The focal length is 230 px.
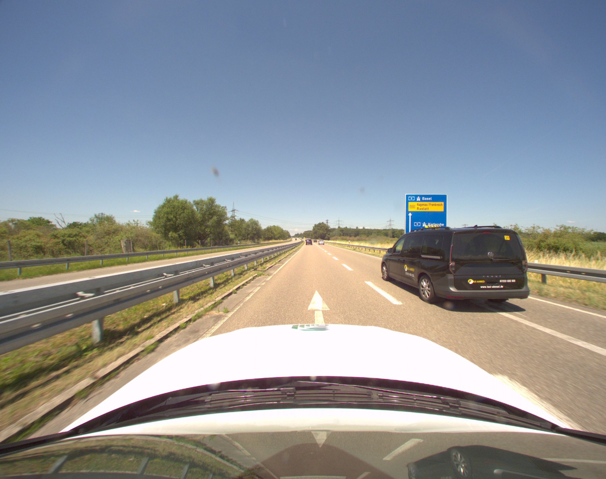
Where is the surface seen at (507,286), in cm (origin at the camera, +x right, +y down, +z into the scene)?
(332, 78, 375)

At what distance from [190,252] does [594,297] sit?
101ft

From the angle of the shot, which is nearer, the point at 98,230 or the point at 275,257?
the point at 275,257

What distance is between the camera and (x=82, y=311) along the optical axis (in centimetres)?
293

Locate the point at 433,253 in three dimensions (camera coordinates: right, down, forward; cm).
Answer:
(287, 35, 518)

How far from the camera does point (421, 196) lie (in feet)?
59.8

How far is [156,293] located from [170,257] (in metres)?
19.0

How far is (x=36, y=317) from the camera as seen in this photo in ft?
7.86

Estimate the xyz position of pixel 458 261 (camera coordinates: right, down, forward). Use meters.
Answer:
(2.91, 0.44, 4.35)

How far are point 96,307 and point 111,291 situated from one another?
257mm

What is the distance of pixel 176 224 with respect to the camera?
4106cm

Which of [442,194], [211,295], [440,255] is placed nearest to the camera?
[440,255]

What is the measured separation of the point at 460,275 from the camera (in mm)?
4284

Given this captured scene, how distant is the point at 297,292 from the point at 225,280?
311 centimetres

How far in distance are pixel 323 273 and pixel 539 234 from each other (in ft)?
123

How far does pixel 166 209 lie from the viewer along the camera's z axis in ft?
131

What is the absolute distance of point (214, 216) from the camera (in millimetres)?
57960

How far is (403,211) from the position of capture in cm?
1846

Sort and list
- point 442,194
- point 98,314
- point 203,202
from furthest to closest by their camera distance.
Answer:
point 203,202 → point 442,194 → point 98,314

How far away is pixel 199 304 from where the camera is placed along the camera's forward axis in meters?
4.96

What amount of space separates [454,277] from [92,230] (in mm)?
42691

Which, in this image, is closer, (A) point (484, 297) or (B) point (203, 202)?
(A) point (484, 297)

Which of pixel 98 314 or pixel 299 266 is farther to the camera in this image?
pixel 299 266
